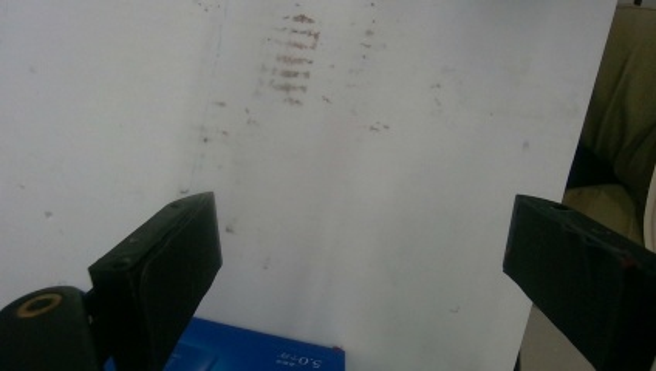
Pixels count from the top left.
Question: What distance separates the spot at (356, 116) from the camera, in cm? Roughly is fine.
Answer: 27

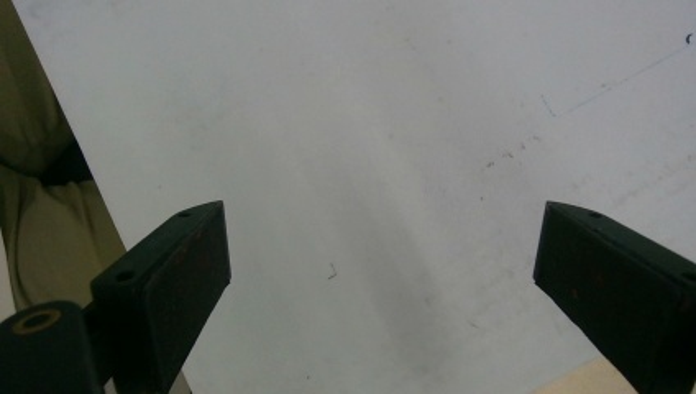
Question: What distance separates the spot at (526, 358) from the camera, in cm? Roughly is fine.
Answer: 19

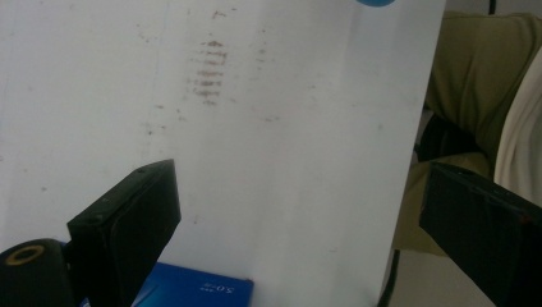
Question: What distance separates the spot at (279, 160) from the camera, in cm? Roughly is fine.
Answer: 31

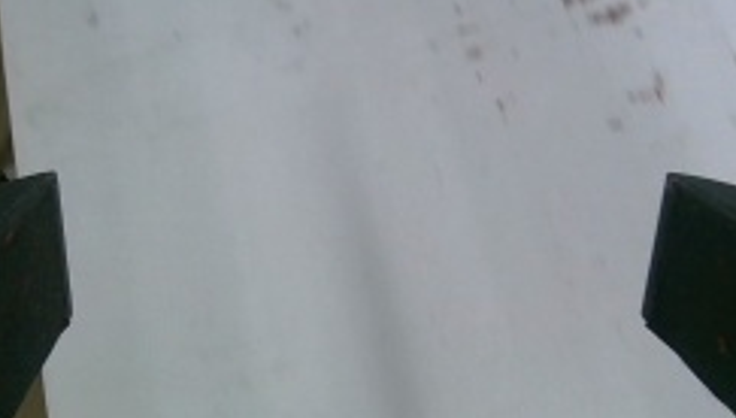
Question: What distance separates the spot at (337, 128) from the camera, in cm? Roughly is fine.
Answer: 25

